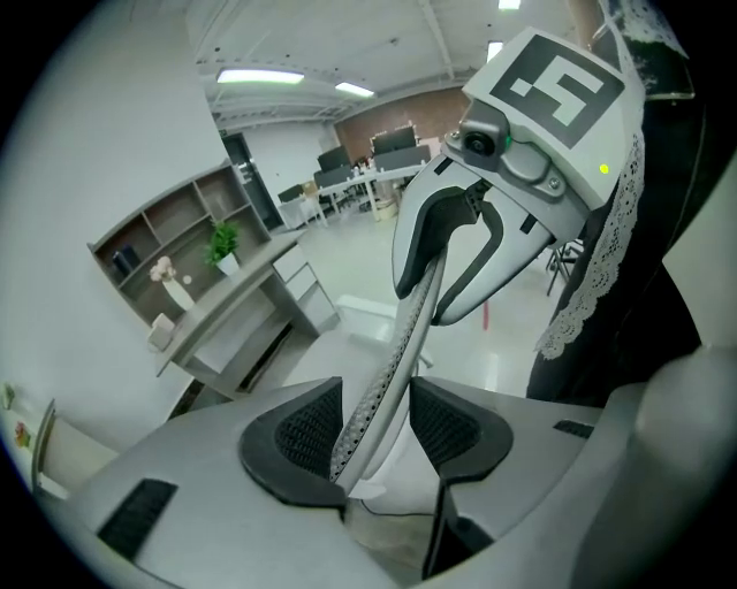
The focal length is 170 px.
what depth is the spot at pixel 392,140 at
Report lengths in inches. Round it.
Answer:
Maybe 75 in.
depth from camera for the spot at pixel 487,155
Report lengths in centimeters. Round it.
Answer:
Depth: 7 cm.
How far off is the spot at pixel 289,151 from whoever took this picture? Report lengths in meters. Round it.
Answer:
Approximately 3.40 m.
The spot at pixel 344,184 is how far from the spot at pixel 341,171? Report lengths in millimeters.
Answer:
It's about 220 mm.
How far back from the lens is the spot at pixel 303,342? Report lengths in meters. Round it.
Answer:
Its depth is about 1.25 m.
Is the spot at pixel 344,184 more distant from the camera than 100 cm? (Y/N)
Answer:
Y
